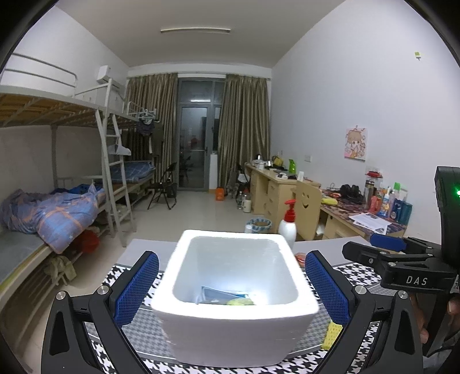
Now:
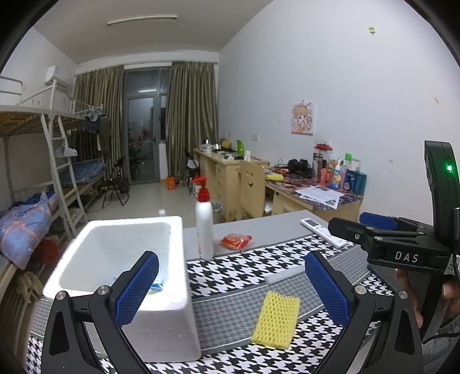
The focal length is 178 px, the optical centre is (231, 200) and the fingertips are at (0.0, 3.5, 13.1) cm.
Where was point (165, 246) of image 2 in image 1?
[264, 260]
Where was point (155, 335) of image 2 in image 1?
[272, 340]
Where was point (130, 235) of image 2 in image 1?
[230, 248]
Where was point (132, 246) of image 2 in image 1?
[230, 259]
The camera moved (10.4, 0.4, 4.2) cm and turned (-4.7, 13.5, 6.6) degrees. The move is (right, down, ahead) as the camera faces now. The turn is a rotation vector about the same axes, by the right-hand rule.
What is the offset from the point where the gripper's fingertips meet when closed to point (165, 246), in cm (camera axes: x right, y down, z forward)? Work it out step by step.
Same point in image 1: (264, 260)
Lens distortion: too large to triangulate
Depth ≈ 27.0 cm
Right of the camera ≈ -10.7 cm
Down from the camera ≈ 7.5 cm
From the fingertips = (right, down, depth) - fingertips = (-10.7, 7.5, 27.0) - (0.0, 3.5, 13.1) = (-10.7, 4.0, 13.9) cm
If I closed now, would that point be between the fingertips? no
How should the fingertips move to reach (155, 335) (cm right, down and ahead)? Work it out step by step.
Same point in image 1: (272, 340)
Lens distortion: too large to triangulate
Depth ≈ 13.0 cm
Right of the camera ≈ -7.7 cm
Down from the camera ≈ 13.8 cm
From the fingertips = (right, down, depth) - fingertips = (-7.7, 13.8, 13.0) - (0.0, 3.5, 13.1) = (-7.7, 10.3, -0.1) cm
If I closed now, would that point be between the fingertips? no
